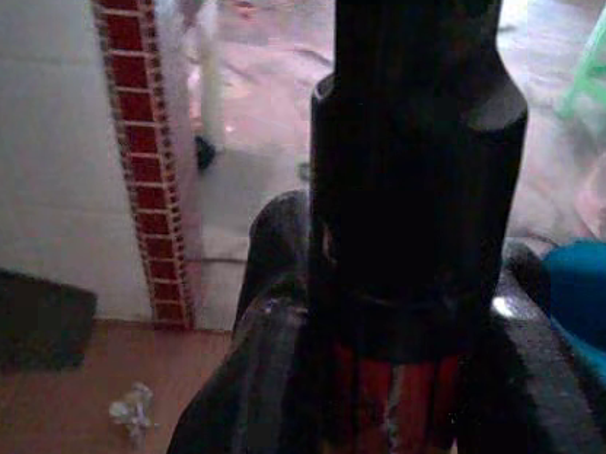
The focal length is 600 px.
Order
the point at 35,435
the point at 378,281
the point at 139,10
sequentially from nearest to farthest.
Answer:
1. the point at 378,281
2. the point at 139,10
3. the point at 35,435

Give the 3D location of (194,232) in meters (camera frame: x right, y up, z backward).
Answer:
(-0.194, -0.010, -1.089)

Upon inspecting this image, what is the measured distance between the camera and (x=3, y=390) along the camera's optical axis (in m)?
0.995

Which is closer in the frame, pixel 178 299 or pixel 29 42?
pixel 29 42

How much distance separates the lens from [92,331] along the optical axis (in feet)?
3.599

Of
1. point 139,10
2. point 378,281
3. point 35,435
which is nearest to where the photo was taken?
point 378,281

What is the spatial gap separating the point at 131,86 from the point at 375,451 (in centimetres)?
78.5

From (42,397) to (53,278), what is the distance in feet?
0.666

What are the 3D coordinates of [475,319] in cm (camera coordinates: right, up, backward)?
(2.2, -1.2, -7.5)

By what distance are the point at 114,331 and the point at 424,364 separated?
1.106 metres

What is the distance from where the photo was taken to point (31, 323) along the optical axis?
3.388ft

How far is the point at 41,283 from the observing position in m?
1.058

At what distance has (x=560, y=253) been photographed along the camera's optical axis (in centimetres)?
94.9

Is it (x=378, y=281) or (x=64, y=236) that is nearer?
(x=378, y=281)

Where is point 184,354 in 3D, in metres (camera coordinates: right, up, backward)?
(-0.210, -0.227, -1.065)

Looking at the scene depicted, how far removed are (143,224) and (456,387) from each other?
35.98 inches

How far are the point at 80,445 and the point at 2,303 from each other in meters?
0.288

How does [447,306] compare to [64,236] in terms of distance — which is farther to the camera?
[64,236]

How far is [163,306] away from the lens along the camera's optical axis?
1.069 m

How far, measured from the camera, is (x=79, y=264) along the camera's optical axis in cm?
103.1

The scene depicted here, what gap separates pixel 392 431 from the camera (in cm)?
7.5

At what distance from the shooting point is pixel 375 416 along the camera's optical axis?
2.96 inches

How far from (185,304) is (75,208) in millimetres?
248
